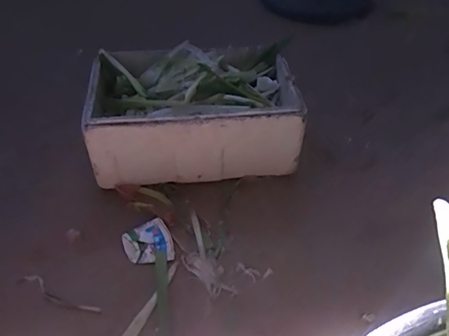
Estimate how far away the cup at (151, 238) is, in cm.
88.7
